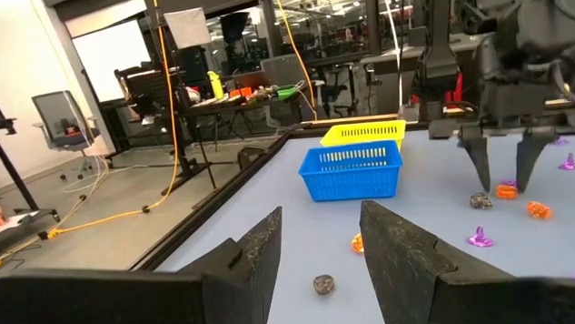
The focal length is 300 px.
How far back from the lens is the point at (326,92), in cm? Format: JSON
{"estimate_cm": 326.2}
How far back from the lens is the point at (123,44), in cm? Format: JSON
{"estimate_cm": 335.6}
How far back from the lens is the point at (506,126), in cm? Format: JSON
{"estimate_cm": 36.7}
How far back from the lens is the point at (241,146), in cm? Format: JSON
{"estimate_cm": 382.1}
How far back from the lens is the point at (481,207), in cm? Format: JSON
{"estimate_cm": 37.1}
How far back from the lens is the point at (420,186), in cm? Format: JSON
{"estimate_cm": 45.3}
